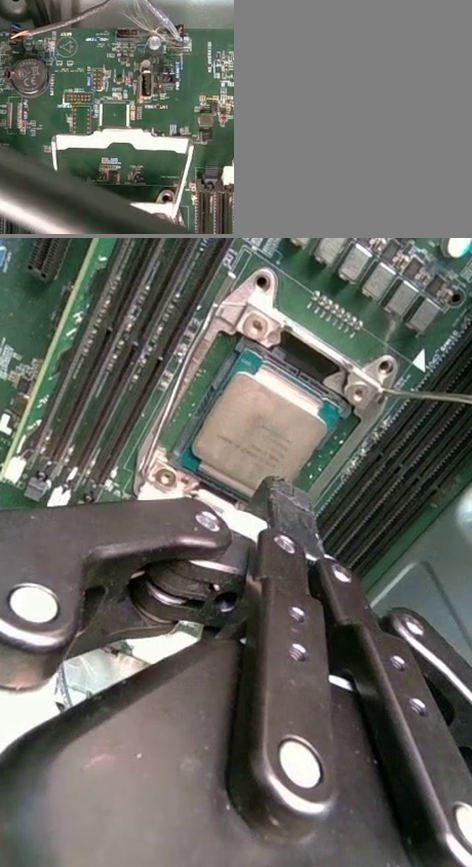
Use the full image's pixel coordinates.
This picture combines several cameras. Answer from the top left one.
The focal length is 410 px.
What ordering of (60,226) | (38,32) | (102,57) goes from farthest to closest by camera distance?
(102,57) > (38,32) > (60,226)

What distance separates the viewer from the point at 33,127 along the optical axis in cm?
23.0

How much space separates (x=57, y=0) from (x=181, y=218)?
0.151m

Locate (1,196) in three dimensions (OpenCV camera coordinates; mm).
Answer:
(-19, 13, 66)

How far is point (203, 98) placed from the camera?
9.29 inches

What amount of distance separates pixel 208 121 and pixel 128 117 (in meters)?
0.044

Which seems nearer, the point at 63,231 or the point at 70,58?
the point at 63,231

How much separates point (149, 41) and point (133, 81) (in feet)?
0.081

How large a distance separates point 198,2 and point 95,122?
3.91 inches

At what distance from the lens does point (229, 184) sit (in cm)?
21.6

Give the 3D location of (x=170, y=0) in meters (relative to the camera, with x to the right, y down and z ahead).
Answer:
(0.032, -0.072, 0.258)

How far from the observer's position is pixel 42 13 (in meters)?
0.252

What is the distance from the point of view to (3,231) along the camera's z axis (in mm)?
220

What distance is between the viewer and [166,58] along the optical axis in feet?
0.780

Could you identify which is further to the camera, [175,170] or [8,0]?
[8,0]

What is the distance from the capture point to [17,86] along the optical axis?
228mm

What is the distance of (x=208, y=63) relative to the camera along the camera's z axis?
0.239 meters
